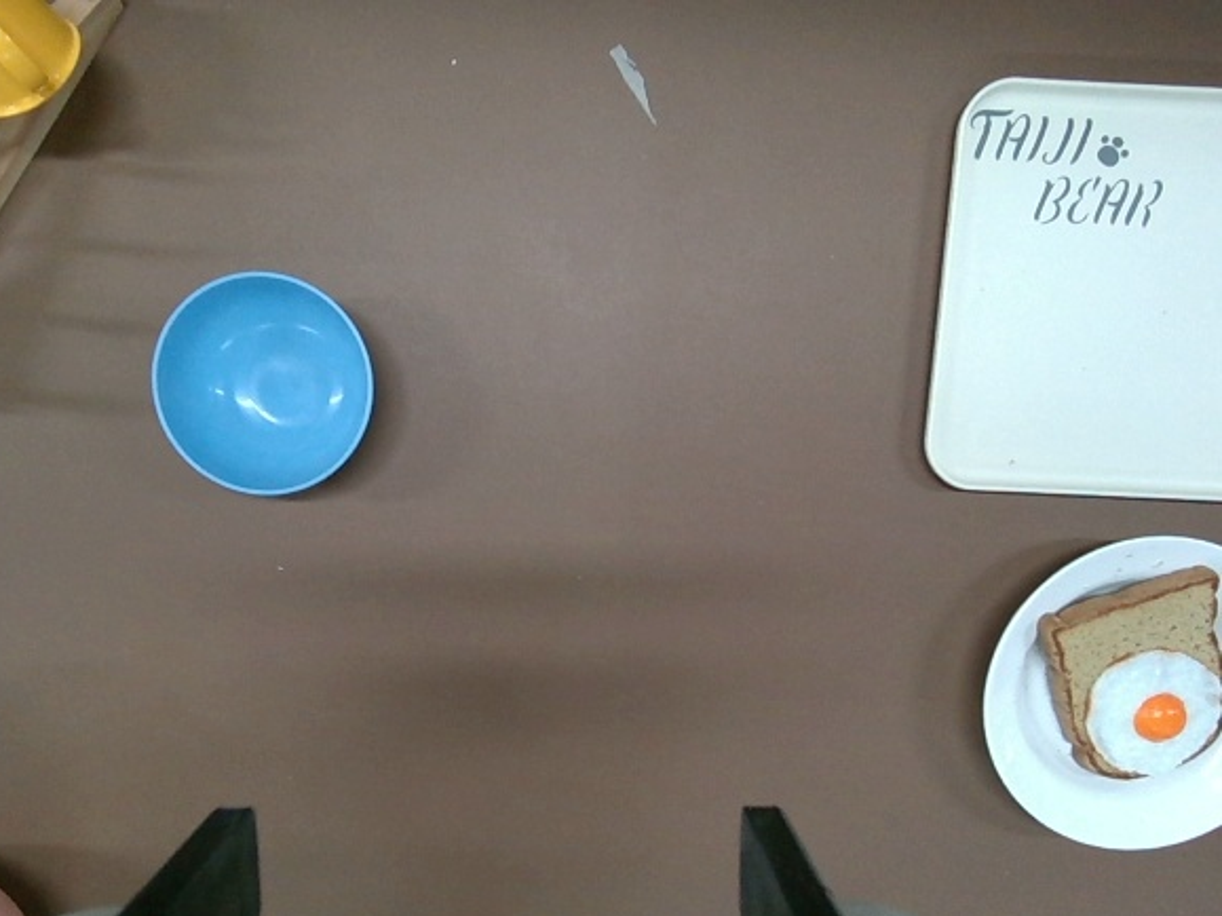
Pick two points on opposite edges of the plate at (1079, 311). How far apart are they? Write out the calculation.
Actual size ≈ 26.5 cm
Edges: (1072, 492), (1088, 83)
Size in the image = √((1088 − 1072)² + (492 − 83)²) = 409 px
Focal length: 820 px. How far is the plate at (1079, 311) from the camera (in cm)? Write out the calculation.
Depth = focal length × actual size / size in the image = 820 × 26.5 / 409 = 53.1 cm
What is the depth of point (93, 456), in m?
0.55
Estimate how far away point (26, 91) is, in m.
0.46
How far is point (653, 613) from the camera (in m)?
0.57
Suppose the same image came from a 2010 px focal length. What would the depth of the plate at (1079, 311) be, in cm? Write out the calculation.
Depth = focal length × actual size / size in the image = 2010 × 26.5 / 409 = 130.2 cm
